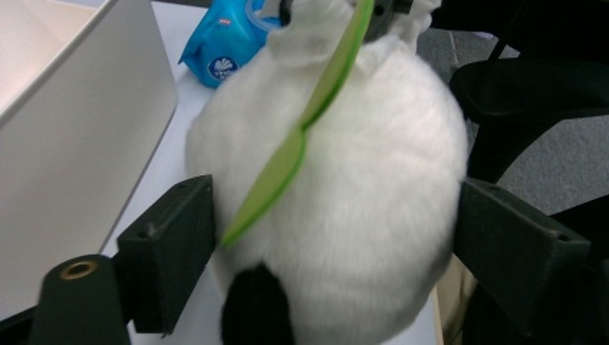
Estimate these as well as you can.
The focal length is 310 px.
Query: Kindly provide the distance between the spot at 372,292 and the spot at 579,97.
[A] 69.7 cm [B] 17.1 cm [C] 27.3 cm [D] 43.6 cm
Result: D
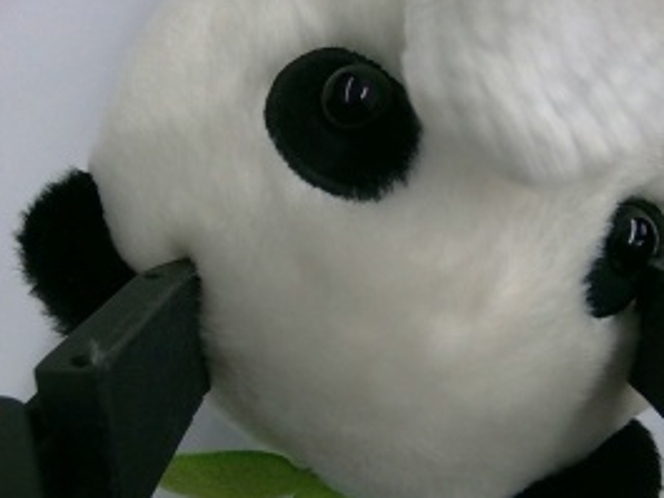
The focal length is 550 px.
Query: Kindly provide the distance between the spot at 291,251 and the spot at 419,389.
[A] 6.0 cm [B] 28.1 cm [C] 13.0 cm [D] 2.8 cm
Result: D
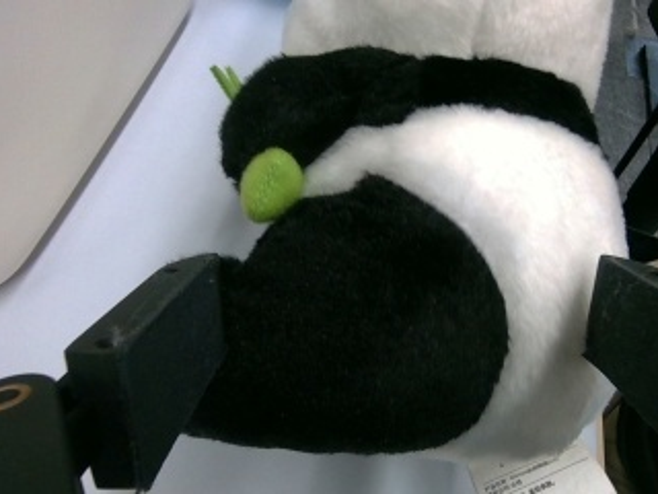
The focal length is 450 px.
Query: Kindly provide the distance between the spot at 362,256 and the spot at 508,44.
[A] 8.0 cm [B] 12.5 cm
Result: A
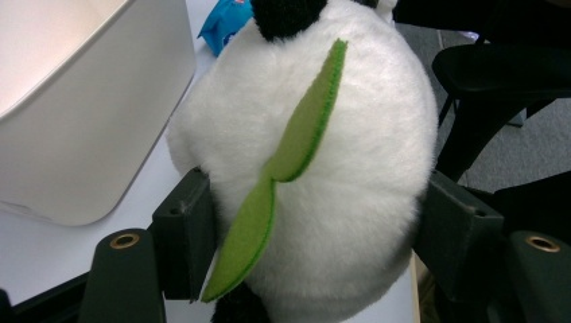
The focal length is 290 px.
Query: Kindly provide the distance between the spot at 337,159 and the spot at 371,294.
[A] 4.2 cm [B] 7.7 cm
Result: A
